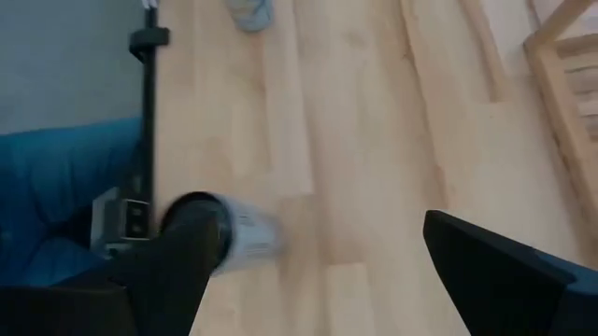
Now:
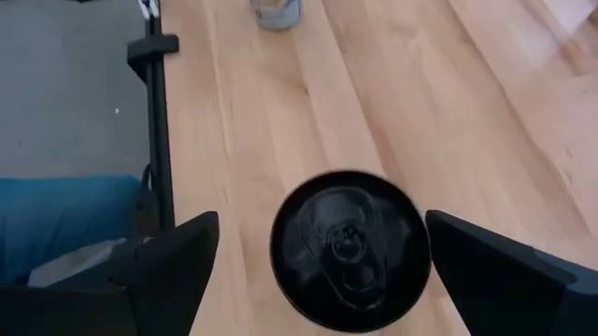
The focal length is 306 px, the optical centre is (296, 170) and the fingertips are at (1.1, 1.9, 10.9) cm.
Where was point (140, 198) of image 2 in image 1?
[130, 167]
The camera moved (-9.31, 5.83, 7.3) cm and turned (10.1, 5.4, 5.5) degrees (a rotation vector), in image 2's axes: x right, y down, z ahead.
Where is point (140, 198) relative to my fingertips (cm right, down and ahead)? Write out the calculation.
In image 1: (130, 167)
Lens distortion: small
Corrected for the turn = (130, 167) rotated by (-10.1, -5.4, -5.5) degrees = (90, 242)
Disparity in x = 90 - 140 = -50 px
Pixels from centre = 90 - 296 = -206 px
Depth = (focal length * move right - pixels from centre * move ahead) / disparity = (306 * (-9.31) - (-206) * 7.3) / (-50) = (-2848.86 - (-1503.8)) / (-50) = -1345.06 / (-50) = 26.9 cm
Right of the camera = (x - centre x) * depth / focal length = (140 - 296) * 26.9 / 306 = -13.7 cm
Down from the camera = (y - centre y) * depth / focal length = (198 - 170) * 26.9 / 306 = 2.5 cm
From the fingertips = (right, down, depth) - fingertips = (-13.7, 2.5, 26.9) - (1.1, 1.9, 10.9) = (-14.8, 0.6, 16.0) cm
Between the fingers? no
